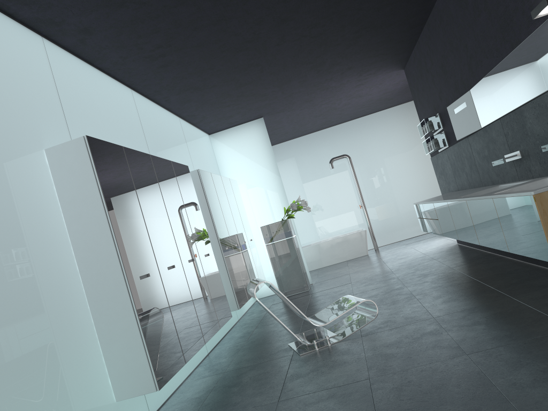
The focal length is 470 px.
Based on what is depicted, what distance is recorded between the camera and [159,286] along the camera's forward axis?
4.52 m

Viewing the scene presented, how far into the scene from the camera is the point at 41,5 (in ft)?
13.4

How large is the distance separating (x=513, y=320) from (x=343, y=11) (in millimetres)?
4200

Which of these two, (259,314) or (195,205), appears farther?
(259,314)

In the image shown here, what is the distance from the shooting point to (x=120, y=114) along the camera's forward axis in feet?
19.3

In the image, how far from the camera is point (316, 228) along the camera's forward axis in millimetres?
14018

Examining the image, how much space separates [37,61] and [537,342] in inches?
190

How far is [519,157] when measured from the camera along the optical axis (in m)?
5.39

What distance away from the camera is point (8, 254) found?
10.6ft

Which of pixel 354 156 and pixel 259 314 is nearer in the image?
pixel 259 314

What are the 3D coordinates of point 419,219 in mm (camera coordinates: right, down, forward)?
(2736, 62, 8934)

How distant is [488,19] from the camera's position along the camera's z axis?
17.0 feet

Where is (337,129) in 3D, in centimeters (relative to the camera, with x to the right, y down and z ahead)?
(187, -252, 1390)

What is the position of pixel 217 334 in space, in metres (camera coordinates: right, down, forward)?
(-0.84, 1.76, 7.04)

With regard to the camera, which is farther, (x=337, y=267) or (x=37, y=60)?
(x=337, y=267)

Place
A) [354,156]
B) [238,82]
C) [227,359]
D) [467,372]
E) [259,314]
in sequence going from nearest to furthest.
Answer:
[467,372] < [227,359] < [238,82] < [259,314] < [354,156]

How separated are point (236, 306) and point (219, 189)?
210 cm

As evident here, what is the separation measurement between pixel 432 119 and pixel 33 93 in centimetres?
643

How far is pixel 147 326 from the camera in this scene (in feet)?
13.3

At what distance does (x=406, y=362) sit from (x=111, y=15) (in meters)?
4.17

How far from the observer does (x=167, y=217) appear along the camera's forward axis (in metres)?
5.27

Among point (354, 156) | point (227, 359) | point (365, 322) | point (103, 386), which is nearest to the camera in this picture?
point (103, 386)

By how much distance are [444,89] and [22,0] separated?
19.7 ft
